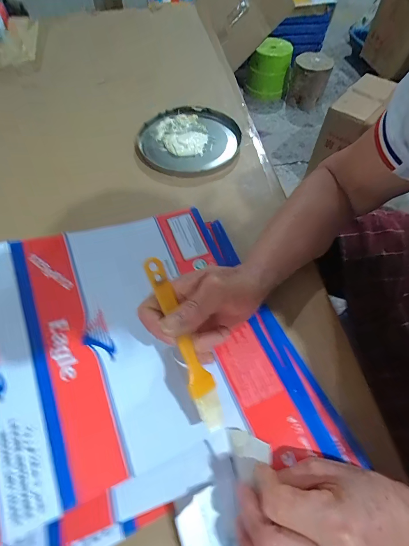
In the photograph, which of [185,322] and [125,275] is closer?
[185,322]

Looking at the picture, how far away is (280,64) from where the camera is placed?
73.22 inches

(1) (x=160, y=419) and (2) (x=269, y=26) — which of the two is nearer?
(1) (x=160, y=419)

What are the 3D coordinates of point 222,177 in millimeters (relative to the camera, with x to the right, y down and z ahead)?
(28, -146, 434)

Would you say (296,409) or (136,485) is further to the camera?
(296,409)

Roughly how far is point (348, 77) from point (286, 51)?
60.3 centimetres

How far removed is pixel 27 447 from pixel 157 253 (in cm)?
20.0

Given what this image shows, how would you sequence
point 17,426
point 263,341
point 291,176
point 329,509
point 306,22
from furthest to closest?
point 306,22 → point 291,176 → point 263,341 → point 17,426 → point 329,509

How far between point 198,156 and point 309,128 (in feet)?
5.638

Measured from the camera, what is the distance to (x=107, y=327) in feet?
0.894

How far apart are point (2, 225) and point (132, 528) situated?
386mm

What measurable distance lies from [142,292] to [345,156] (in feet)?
0.927

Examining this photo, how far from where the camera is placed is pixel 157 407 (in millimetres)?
249

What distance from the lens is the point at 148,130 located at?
19.11 inches

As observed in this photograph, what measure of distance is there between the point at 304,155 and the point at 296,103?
1.496 ft

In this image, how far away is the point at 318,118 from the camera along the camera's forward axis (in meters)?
1.927

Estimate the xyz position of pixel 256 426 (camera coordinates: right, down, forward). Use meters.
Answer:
(0.044, 0.130, 0.239)

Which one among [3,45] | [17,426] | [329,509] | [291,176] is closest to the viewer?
[329,509]

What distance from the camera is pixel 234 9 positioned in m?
1.483

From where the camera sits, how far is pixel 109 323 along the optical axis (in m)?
0.274

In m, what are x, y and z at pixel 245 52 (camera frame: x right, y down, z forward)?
(0.238, -1.272, 1.637)

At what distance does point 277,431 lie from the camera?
23.9 cm

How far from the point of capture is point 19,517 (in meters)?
0.197
